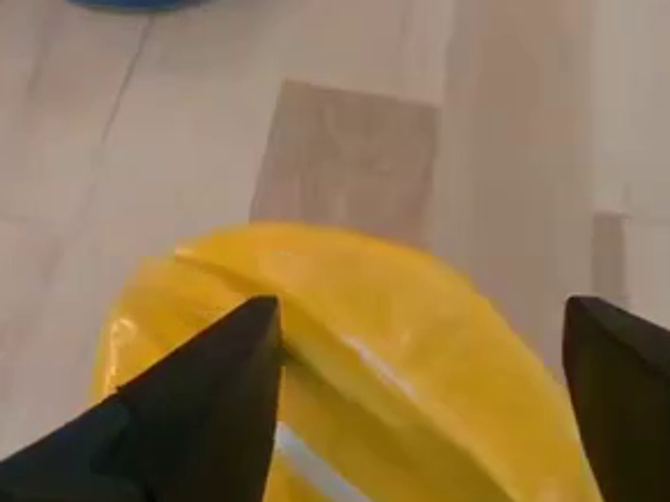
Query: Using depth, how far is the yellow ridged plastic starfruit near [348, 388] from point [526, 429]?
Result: Approximately 3.2 cm
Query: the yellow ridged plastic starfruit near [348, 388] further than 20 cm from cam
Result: No
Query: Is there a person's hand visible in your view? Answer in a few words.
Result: No, none visible.
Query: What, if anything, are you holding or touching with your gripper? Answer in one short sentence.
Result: A glossy yellow object is between my fingers, but I can't tell whether they are gripping it.
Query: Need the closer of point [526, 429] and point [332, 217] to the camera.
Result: Point [526, 429]
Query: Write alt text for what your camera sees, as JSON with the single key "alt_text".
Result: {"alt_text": "A shiny, ridged yellow object between two black gripper fingers, above a pale wood surface with a bit of something blue at the top edge."}
